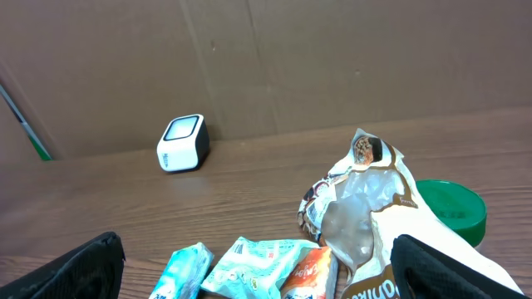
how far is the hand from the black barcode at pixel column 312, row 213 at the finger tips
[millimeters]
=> 226 millimeters
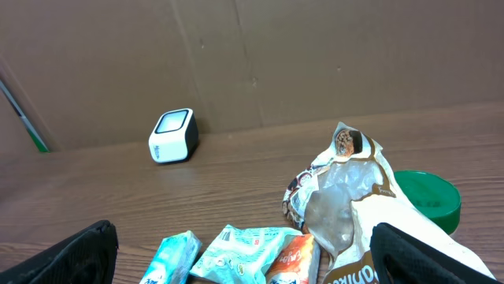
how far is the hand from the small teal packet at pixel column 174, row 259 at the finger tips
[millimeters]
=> 230 millimeters
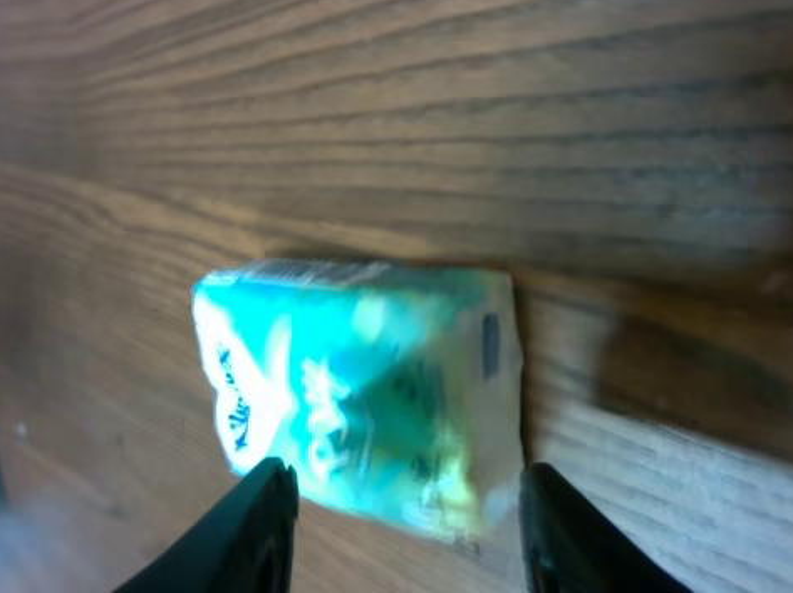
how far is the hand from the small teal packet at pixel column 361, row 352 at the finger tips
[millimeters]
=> 26 millimeters
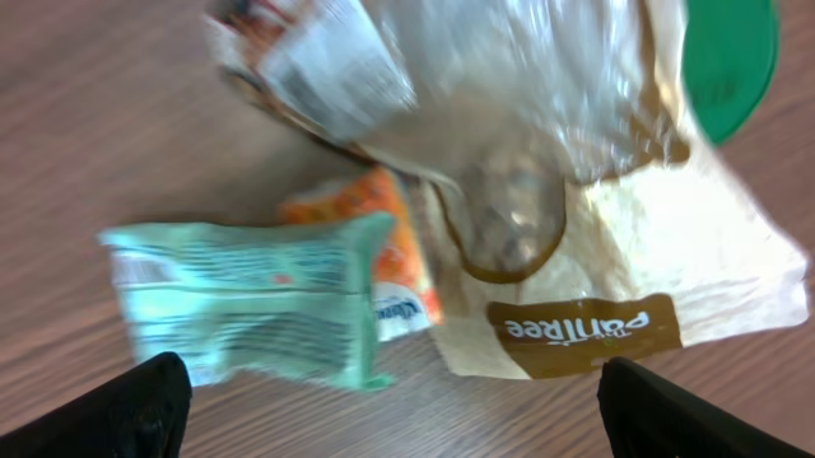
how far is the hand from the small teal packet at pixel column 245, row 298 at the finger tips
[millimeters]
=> 115 millimeters
